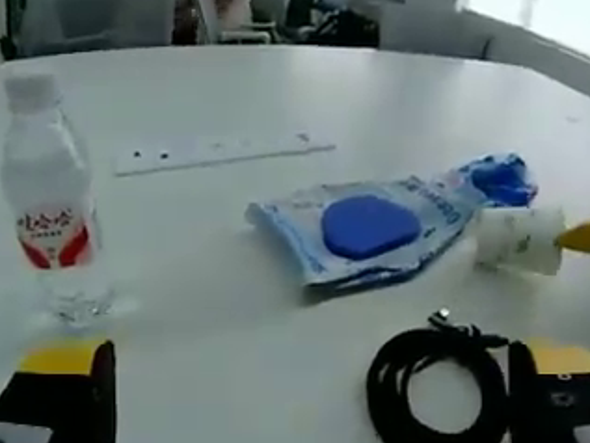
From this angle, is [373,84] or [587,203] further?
[373,84]

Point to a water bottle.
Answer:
(53, 203)

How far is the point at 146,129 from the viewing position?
513mm

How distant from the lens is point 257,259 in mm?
341

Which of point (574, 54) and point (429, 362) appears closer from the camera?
point (429, 362)

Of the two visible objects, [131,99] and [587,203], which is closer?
[587,203]

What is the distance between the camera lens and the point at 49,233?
204 mm

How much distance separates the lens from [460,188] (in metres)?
0.45

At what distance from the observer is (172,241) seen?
347 millimetres

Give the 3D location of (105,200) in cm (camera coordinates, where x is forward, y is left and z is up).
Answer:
(38.2, 20.0, 1.6)

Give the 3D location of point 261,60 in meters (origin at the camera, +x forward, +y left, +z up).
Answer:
(0.817, 0.079, 0.349)

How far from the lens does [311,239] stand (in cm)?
34.8

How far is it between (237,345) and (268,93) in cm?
48.8

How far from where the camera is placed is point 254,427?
0.729 ft

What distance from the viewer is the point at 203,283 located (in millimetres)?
313

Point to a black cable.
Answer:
(438,399)

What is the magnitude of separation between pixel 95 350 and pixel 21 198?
0.14 metres

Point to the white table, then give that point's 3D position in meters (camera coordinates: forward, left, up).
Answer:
(218, 90), at (0.649, 0.135, 0.222)

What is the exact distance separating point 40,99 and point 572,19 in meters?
2.70

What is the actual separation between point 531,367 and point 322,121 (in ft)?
1.73
